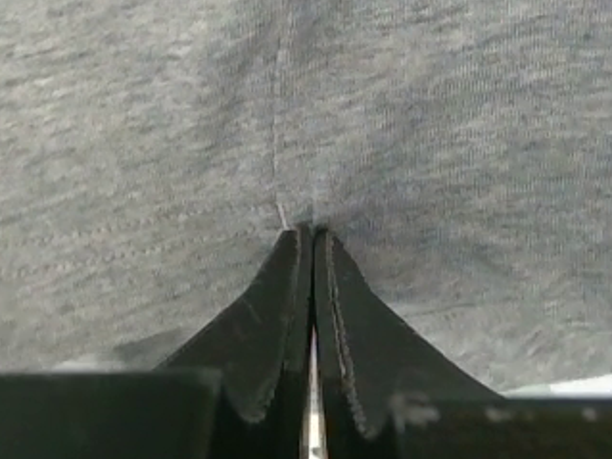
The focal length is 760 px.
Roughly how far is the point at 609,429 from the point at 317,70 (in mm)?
115

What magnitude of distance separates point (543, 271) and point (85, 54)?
102 millimetres

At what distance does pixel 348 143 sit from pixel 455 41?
0.091 feet

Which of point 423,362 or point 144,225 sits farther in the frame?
point 144,225

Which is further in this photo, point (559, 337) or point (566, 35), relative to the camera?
point (559, 337)

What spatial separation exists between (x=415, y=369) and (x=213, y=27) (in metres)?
0.081

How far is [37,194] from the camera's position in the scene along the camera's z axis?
0.505ft

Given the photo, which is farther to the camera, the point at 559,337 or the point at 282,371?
the point at 559,337

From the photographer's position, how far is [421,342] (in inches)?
3.59

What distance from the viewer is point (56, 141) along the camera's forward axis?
0.490 feet

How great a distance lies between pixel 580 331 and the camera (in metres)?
0.164

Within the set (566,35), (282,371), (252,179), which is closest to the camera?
(282,371)

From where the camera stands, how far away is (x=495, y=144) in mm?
142

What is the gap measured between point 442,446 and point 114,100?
0.408ft

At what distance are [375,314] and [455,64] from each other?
0.057m

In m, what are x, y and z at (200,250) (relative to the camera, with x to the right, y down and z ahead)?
(-0.022, 0.004, 0.157)

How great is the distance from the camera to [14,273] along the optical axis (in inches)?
6.31

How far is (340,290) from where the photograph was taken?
109mm

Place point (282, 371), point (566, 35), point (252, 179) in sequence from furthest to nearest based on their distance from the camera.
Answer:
point (252, 179) → point (566, 35) → point (282, 371)

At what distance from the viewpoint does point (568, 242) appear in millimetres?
152

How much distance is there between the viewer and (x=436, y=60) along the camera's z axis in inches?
5.32

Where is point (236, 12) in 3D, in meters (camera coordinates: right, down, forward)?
(-0.013, -0.040, 0.137)

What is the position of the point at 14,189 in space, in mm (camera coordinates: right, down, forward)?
(-59, -8, 154)
